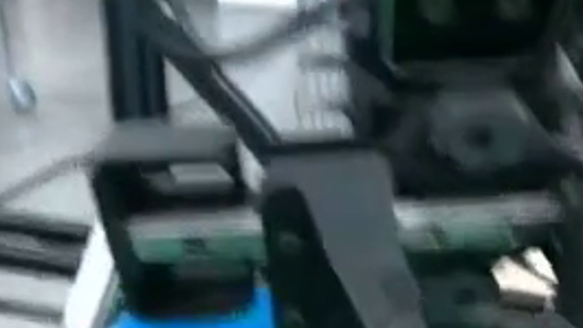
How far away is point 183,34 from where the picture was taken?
20.38 inches

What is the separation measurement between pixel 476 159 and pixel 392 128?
0.93 inches

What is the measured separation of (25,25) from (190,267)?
511.3cm

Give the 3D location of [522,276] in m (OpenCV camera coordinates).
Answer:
(0.196, 0.094, 0.575)

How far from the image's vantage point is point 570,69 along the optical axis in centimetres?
19.0

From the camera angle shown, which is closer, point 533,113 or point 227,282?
point 533,113

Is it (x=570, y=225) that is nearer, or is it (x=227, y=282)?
(x=570, y=225)

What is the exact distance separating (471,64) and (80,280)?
0.414m

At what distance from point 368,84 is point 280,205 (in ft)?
0.143

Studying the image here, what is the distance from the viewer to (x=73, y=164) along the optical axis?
10.394ft

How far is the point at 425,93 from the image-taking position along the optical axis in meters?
0.189

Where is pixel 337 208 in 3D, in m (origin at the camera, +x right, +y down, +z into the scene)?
(0.011, 0.010, 0.162)

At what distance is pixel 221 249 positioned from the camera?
19.7cm

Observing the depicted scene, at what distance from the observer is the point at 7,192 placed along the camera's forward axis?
114.38 inches

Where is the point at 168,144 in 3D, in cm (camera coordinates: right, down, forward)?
(-3.1, -0.5, 18.9)

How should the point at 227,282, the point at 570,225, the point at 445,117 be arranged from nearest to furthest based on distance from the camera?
the point at 570,225, the point at 445,117, the point at 227,282

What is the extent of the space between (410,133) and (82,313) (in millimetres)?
394

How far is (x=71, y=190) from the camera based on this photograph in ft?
9.476

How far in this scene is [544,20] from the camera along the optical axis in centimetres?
17.4

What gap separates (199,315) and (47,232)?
0.507 m

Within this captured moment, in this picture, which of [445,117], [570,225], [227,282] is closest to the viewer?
[570,225]

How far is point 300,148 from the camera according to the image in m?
0.173
